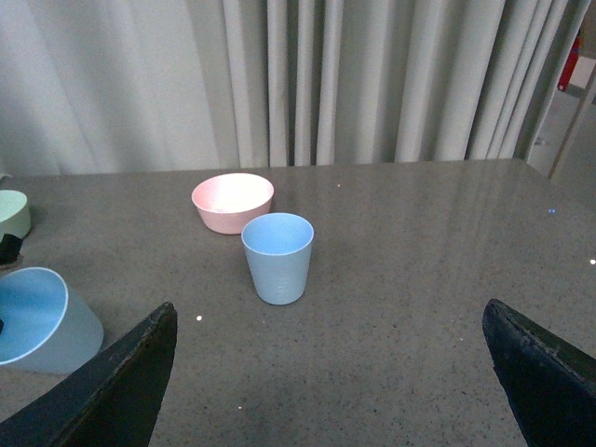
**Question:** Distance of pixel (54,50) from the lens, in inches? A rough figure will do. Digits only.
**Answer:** 24

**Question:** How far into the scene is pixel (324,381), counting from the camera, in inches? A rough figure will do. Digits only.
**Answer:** 13

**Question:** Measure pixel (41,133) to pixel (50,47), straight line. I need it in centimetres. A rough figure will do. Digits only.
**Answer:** 17

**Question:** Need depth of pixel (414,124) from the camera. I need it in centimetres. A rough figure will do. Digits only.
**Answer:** 70

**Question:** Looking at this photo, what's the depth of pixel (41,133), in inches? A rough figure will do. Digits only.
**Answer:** 27

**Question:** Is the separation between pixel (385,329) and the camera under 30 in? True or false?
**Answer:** True

